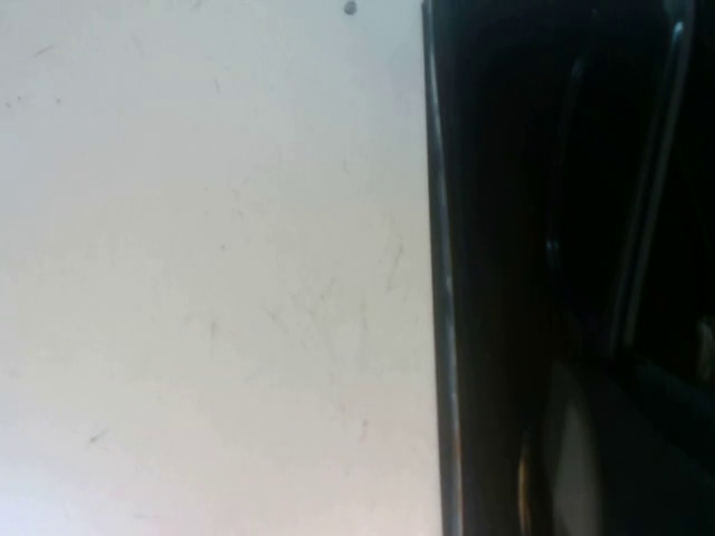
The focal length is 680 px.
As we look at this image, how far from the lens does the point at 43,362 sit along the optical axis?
18.4 centimetres

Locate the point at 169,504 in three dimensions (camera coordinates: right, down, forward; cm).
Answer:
(-5.0, 6.0, 18.4)

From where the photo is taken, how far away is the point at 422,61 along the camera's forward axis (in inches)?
6.57

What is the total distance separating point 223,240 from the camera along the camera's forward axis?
17.7cm

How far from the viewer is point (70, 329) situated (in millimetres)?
183

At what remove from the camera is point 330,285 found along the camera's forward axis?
0.175 m

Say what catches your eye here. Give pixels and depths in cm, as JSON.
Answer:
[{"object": "bare counter", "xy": [202, 279], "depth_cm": 17.8}]

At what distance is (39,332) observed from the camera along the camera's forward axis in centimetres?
18.4

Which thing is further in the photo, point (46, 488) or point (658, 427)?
point (46, 488)

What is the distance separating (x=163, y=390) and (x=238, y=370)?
0.021 m

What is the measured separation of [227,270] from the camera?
0.581ft

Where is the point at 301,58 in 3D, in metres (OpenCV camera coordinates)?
(-0.014, -0.056, 0.171)

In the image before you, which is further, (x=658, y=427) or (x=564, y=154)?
(x=564, y=154)

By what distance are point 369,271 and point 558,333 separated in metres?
0.050

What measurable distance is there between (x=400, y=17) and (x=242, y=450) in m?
0.118

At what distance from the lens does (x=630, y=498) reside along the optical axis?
6.9cm

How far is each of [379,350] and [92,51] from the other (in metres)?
0.107
